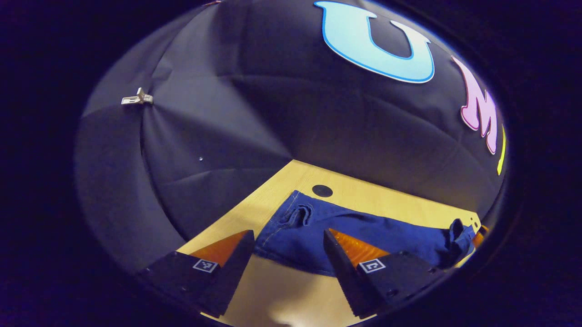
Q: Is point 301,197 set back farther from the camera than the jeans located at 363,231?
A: yes
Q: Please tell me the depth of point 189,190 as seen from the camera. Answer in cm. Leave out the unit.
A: 40.5
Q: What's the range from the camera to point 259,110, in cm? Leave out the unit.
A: 37.8
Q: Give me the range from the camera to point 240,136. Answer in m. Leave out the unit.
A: 0.423
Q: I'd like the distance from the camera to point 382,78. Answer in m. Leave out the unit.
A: 0.205
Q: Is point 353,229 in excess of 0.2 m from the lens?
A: yes
